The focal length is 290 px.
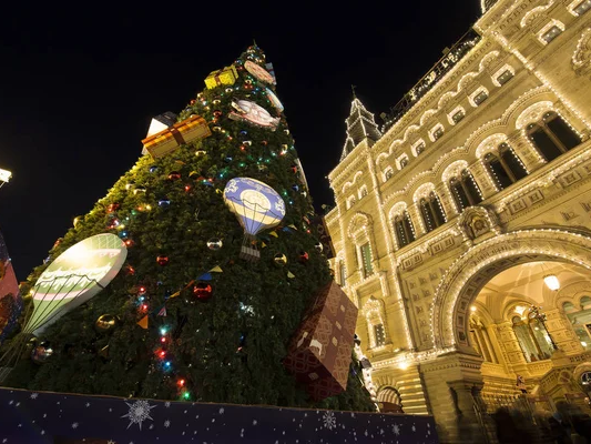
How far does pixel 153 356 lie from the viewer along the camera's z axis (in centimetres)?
283

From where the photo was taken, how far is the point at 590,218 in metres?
8.15

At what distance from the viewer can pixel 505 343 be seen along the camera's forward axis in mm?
14354

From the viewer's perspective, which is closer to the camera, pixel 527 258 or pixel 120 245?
pixel 120 245

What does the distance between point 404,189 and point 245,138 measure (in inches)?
414

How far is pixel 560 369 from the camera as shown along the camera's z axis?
11940 millimetres

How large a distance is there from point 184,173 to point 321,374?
368 centimetres

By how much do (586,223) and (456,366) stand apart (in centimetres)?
576

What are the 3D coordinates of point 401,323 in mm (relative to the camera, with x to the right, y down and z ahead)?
(4363, 4169, 11944)

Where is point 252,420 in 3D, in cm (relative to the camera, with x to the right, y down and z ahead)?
(-33, 148, 216)

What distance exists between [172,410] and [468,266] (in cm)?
1102

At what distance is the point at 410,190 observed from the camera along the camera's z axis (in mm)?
13895

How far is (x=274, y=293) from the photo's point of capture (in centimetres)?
385

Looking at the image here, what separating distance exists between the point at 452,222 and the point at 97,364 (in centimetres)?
1199

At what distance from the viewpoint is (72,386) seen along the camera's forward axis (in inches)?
101

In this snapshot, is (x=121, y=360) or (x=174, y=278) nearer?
(x=121, y=360)

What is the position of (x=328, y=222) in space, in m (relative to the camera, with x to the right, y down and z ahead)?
(2.17, 0.03, 19.11)

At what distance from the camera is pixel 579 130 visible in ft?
29.8

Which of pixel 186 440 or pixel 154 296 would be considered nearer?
pixel 186 440

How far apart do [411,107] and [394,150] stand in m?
2.35

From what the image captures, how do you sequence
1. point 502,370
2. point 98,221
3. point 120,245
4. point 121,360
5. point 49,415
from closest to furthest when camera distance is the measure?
point 49,415 < point 121,360 < point 120,245 < point 98,221 < point 502,370

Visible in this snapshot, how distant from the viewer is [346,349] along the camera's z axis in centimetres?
382

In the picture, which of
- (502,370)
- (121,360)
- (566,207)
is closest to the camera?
(121,360)
